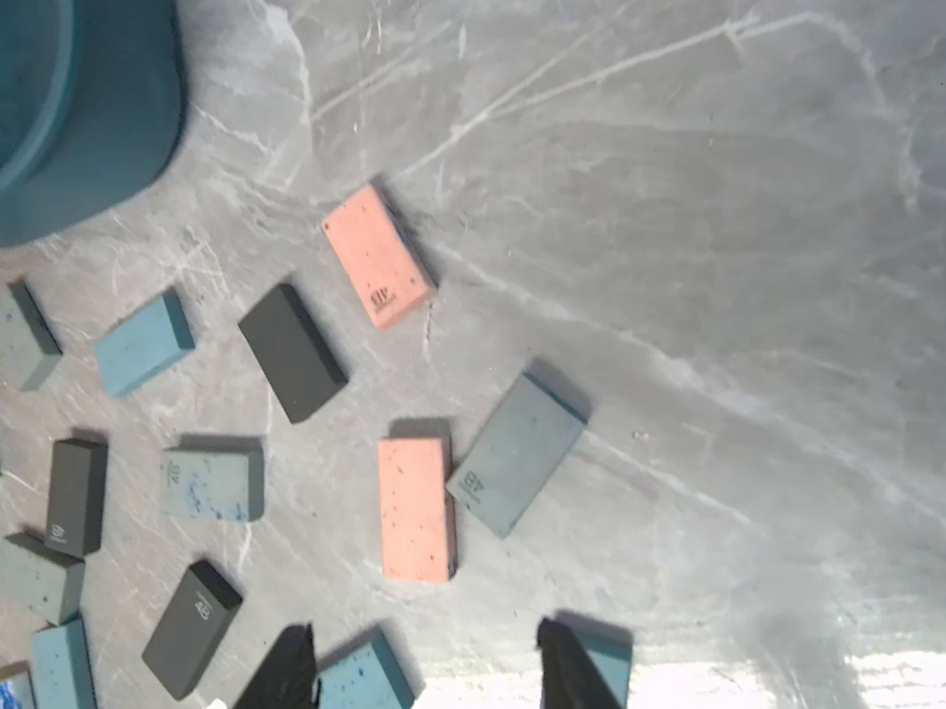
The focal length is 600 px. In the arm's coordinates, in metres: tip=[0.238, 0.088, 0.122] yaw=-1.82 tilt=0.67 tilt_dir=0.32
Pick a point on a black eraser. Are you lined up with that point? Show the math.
Black eraser: pixel (282, 335)
Where the gripper would land if lowered straight down: (563, 512)
Error right in the picture ~ -0.103 m
Error up in the picture ~ 0.055 m
Picture right, in the arm's axes = (cos(yaw), sin(yaw)) = (cos(-1.82), sin(-1.82)) = (-0.247, -0.969)
Picture up, in the arm's axes = (-sin(yaw), cos(yaw)) = (0.969, -0.247)
Move = error right * picture right + error up * picture up = -0.103 * (-0.247, -0.969) + 0.055 * (0.969, -0.247) = (0.079, 0.086) m
New position = tip + move = (0.238, 0.088) + (0.079, 0.086) = (0.317, 0.174) m
Distance to move = sqrt(0.079**2 + 0.086**2) = 0.117 m
Lined up (within 0.02 m)? 0.117 >= 0.02, so no
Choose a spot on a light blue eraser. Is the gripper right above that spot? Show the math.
Light blue eraser: pixel (146, 342)
Where the gripper would land if lowered straight down: (563, 512)
Error right in the picture ~ -0.170 m
Error up in the picture ~ 0.054 m
Picture right, in the arm's axes = (cos(yaw), sin(yaw)) = (cos(-1.82), sin(-1.82)) = (-0.247, -0.969)
Picture up, in the arm's axes = (-sin(yaw), cos(yaw)) = (0.969, -0.247)
Move = error right * picture right + error up * picture up = -0.170 * (-0.247, -0.969) + 0.054 * (0.969, -0.247) = (0.094, 0.151) m
New position = tip + move = (0.238, 0.088) + (0.094, 0.151) = (0.332, 0.239) m
Distance to move = sqrt(0.094**2 + 0.151**2) = 0.178 m
Lined up (within 0.02 m)? 0.178 >= 0.02, so no
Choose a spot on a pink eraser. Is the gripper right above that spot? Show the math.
Pink eraser: pixel (389, 279)
Where the gripper would land if lowered straight down: (563, 512)
Error right in the picture ~ -0.057 m
Error up in the picture ~ 0.073 m
Picture right, in the arm's axes = (cos(yaw), sin(yaw)) = (cos(-1.82), sin(-1.82)) = (-0.247, -0.969)
Picture up, in the arm's axes = (-sin(yaw), cos(yaw)) = (0.969, -0.247)
Move = error right * picture right + error up * picture up = -0.057 * (-0.247, -0.969) + 0.073 * (0.969, -0.247) = (0.085, 0.037) m
New position = tip + move = (0.238, 0.088) + (0.085, 0.037) = (0.323, 0.125) m
Distance to move = sqrt(0.085**2 + 0.037**2) = 0.093 m
Lined up (within 0.02 m)? 0.093 >= 0.02, so no
